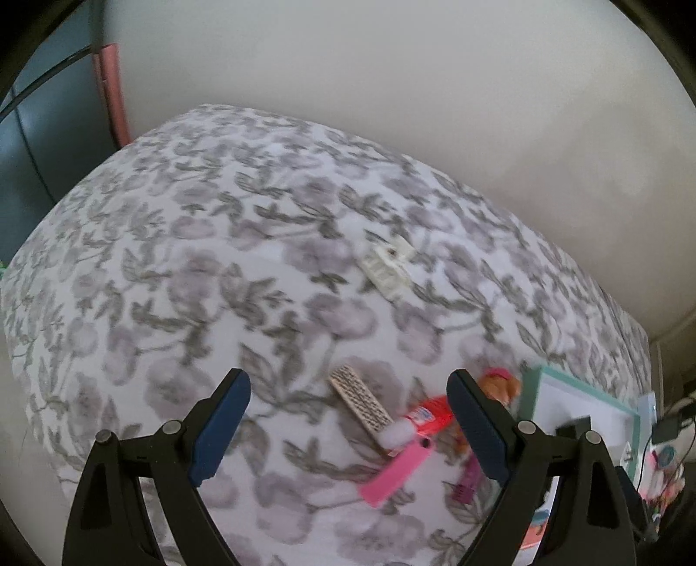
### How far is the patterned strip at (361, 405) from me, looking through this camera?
7.5 inches

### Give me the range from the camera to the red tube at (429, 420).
7.0 inches

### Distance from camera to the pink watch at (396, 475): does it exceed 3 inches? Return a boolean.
True

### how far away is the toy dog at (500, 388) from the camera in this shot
7.4 inches

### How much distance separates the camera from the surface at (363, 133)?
17.4 inches

